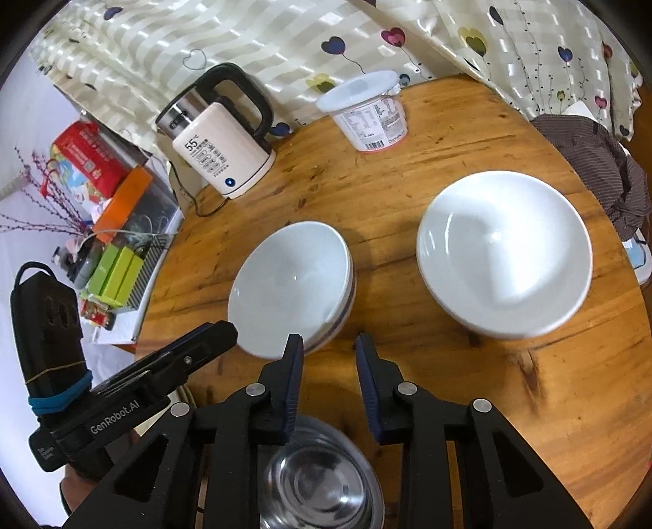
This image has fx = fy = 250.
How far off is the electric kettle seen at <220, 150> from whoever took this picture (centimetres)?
Approximately 38 centimetres.
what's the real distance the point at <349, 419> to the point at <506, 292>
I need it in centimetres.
It comes to 14 centimetres.
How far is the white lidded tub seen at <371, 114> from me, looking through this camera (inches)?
It's roughly 10 inches from the lens.
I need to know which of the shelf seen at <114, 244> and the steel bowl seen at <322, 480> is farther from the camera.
The shelf sits farther back.
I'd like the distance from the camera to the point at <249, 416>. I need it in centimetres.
6 centimetres, roughly.
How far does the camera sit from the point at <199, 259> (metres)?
It's 0.42 metres away.
